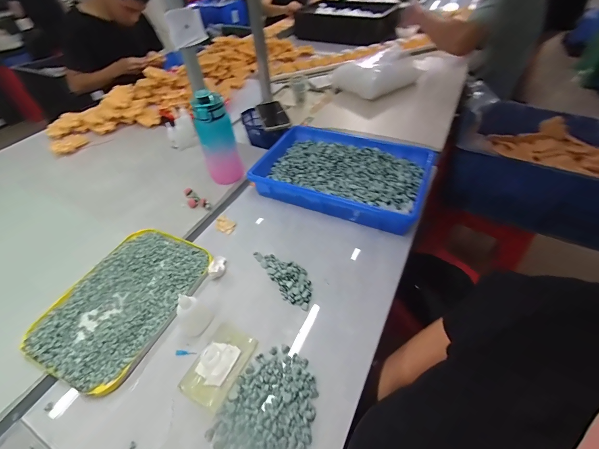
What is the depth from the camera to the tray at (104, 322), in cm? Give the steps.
Edge pixels: (170, 234), (55, 378)
True span across the view ≈ 32.1 cm
Span in the image = sqrt((170 - 55)^2 + (378 - 234)^2) = 184 px
Focal length ≈ 290 px
Depth = focal length * true span / span in the image = 290 * 32.1 / 184 = 50.6 cm
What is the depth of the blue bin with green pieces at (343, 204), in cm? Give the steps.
Edge pixels: (252, 165), (421, 210)
True span across the view ≈ 41.0 cm
Span in the image = sqrt((421 - 252)^2 + (210 - 165)^2) = 175 px
Depth = focal length * true span / span in the image = 290 * 41.0 / 175 = 67.9 cm
